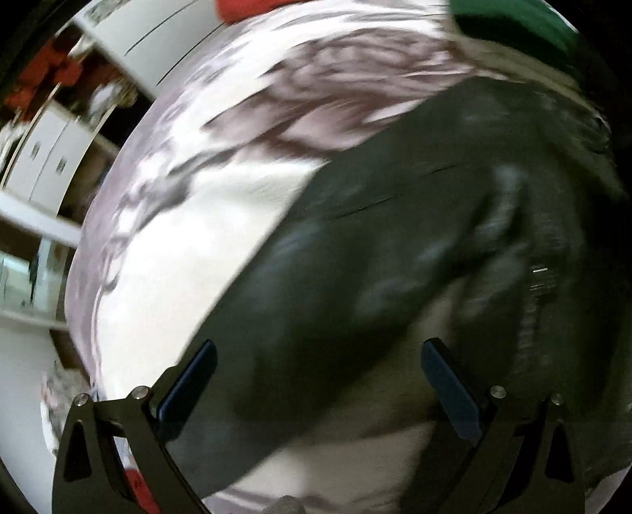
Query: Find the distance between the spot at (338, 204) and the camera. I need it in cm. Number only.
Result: 19.4
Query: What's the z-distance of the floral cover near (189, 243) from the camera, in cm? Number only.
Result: 23.5
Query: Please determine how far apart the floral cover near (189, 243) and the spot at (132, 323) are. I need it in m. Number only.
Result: 0.152
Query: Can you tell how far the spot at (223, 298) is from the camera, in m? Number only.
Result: 0.204
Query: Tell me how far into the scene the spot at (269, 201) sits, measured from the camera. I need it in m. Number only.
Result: 0.216
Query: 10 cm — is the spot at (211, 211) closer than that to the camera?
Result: Nope
